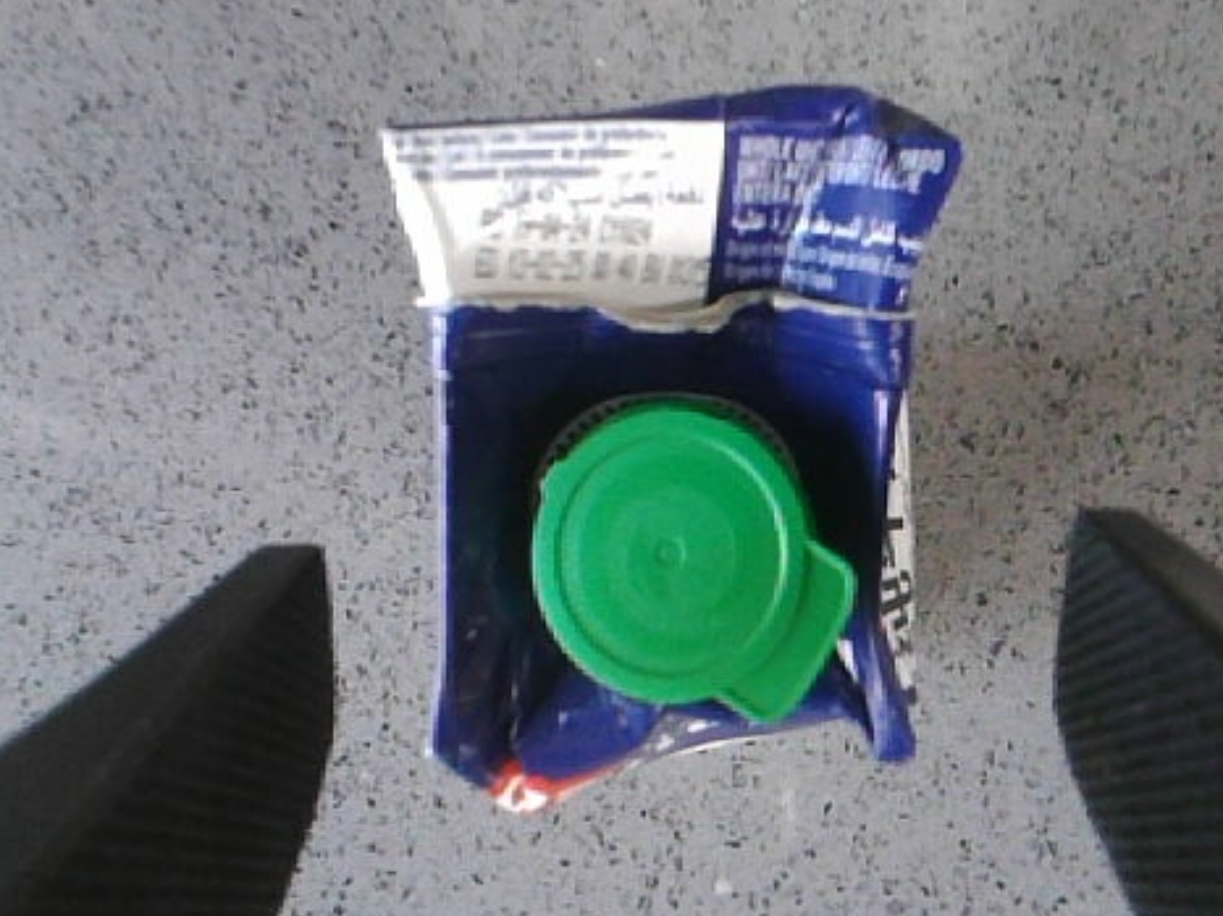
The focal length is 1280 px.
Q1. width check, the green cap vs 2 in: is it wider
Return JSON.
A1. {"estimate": false}

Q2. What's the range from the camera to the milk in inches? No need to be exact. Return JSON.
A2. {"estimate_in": 6}

